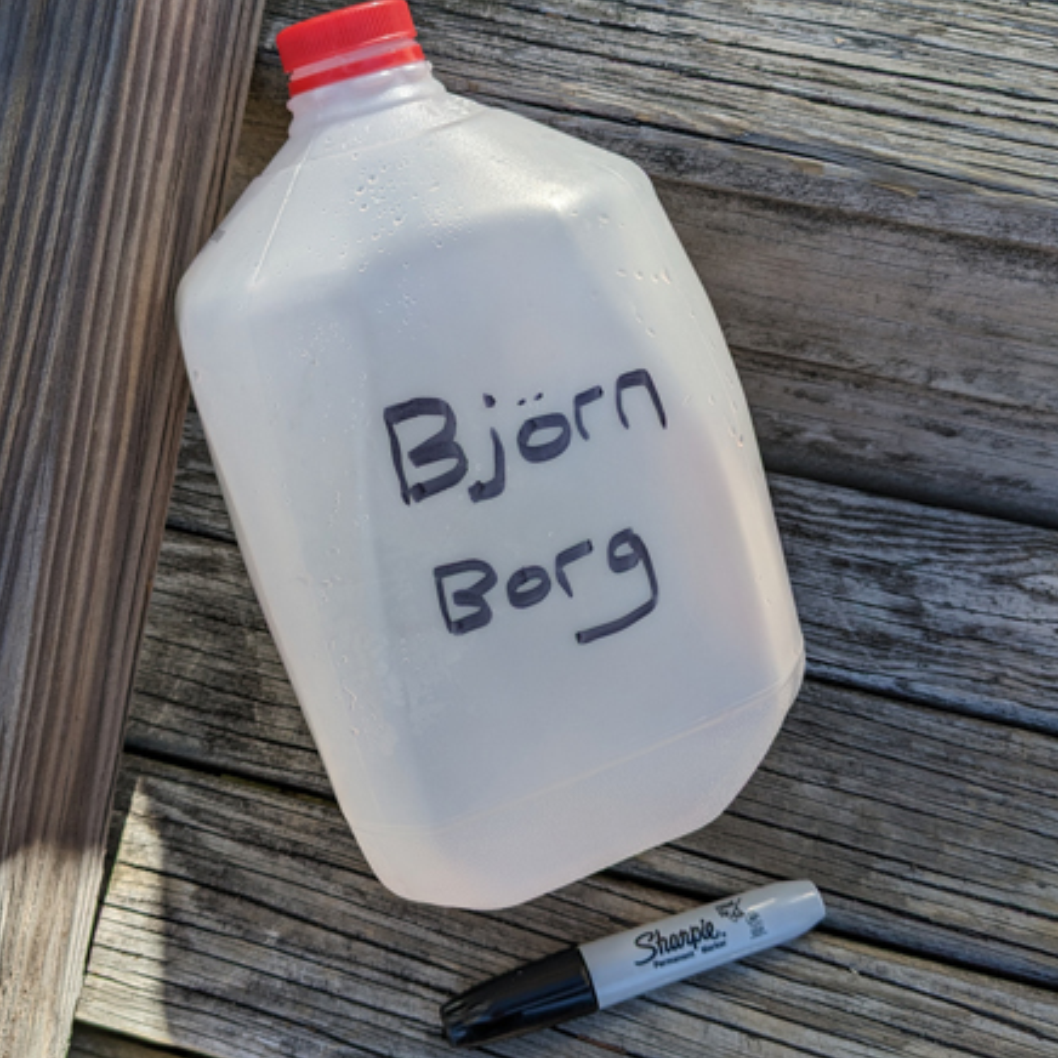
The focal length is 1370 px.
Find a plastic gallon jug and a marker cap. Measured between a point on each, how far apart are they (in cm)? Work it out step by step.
Plastic gallon jug: pixel (486, 481), depth ≈ 39.3 cm
Marker cap: pixel (520, 1000), depth ≈ 46.6 cm
Gap across the image ≈ 17.4 cm
Depth gap = 46.6 − 39.3 = 7.3 cm
Straight-line distance = √(gap across the image² + depth gap²) = √(17.4² + 7.3²) = 18.9 cm
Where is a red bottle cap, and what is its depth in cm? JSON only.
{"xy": [348, 44], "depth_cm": 39.5}
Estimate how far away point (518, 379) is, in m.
0.392
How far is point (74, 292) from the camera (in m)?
0.404
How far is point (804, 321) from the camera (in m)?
0.496
